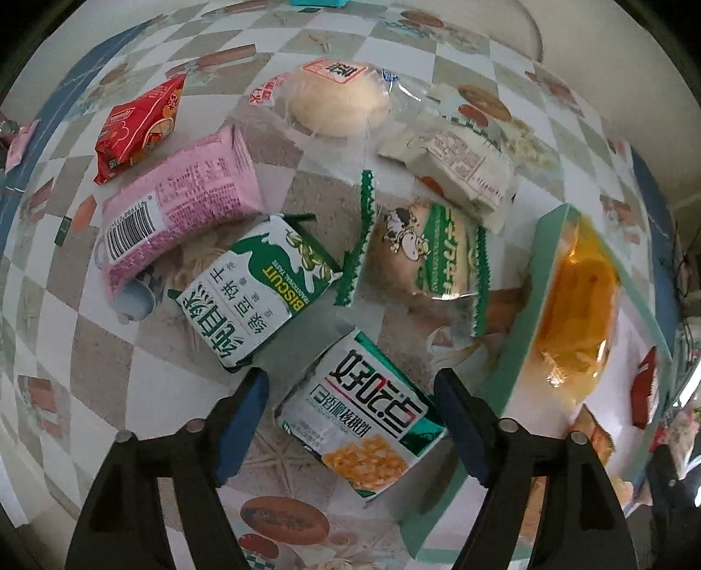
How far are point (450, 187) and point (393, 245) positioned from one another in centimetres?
6.2

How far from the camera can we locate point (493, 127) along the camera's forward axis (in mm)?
159

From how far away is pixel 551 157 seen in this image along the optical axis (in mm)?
163

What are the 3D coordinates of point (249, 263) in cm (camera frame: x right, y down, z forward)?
(-4.1, -1.5, 10.5)

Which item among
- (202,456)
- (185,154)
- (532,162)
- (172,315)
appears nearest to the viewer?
(202,456)

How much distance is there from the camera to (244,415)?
0.08m

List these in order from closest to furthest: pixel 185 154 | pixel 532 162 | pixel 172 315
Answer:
pixel 185 154, pixel 172 315, pixel 532 162

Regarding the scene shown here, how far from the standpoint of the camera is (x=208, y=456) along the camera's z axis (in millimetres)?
61

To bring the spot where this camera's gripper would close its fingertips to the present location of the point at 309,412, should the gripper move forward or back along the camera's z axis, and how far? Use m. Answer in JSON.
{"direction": "back", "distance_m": 0.032}

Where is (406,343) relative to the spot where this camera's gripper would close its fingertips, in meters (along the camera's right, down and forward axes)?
(0.029, -0.013, 0.003)

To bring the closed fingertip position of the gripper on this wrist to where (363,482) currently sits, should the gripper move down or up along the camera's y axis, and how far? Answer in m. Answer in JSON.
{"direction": "down", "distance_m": 0.040}

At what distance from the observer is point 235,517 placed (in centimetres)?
11.2

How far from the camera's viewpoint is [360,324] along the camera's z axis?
0.13 m

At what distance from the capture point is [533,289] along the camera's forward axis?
0.13m

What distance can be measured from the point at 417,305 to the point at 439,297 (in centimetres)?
2.6

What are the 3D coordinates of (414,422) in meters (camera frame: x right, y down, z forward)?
(0.025, 0.047, 0.095)

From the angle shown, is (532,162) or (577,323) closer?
(577,323)

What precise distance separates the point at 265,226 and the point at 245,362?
0.06 meters

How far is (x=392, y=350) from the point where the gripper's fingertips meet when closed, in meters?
0.02

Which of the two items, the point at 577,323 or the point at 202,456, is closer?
the point at 202,456

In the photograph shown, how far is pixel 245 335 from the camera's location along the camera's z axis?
0.342 ft

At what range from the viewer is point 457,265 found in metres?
0.12

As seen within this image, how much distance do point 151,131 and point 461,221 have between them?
19.2 centimetres

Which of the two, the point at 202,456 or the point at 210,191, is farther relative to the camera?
the point at 210,191

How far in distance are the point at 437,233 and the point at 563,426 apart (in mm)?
172

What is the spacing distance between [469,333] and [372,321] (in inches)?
2.18

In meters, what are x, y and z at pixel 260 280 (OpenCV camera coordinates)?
(-0.036, -0.008, 0.105)
